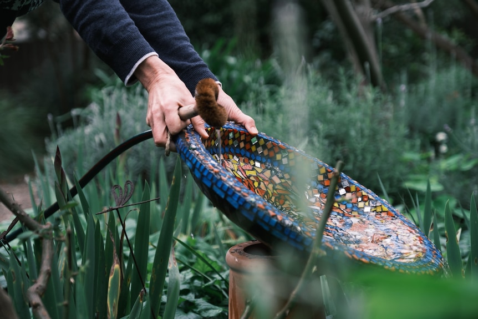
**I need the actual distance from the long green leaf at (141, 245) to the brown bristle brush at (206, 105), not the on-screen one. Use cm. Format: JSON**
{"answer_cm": 36.1}

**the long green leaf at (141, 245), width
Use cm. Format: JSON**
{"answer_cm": 2.6}

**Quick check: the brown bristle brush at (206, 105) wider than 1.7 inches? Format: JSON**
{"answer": true}

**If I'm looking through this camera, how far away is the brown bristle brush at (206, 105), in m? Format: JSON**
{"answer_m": 1.035}

